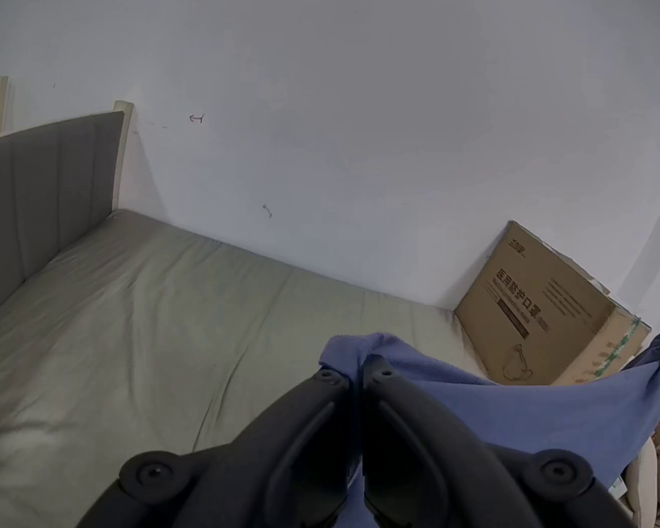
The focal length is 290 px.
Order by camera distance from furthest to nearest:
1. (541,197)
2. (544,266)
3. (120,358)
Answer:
(541,197)
(544,266)
(120,358)

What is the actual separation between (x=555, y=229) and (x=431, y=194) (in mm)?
705

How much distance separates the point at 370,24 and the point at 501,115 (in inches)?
22.04

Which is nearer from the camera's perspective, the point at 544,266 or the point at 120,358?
the point at 120,358

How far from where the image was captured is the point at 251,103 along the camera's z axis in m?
0.785

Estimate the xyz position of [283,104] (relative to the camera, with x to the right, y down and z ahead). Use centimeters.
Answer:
(-15.2, -49.2, 79.5)

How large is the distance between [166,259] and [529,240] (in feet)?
4.208

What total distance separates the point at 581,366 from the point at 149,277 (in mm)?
1307

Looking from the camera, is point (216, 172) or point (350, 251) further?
point (350, 251)

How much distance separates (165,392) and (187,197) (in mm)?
686

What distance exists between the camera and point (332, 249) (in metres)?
1.057

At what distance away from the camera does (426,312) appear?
1.160m

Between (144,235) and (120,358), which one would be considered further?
(144,235)

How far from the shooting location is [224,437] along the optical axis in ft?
1.497

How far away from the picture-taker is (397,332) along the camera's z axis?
95.5 cm

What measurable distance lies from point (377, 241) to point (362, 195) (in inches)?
7.34

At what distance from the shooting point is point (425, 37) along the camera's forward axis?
2.243ft

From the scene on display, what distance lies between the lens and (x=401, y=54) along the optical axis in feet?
2.351

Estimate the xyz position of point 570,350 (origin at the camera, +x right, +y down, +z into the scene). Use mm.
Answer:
(715, 283, 638)

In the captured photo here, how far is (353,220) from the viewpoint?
100.3cm

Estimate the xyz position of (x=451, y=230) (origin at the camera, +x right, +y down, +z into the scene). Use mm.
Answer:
(473, -127, 1043)

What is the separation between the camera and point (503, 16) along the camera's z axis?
0.613 m

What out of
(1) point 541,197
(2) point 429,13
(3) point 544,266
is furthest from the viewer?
(1) point 541,197
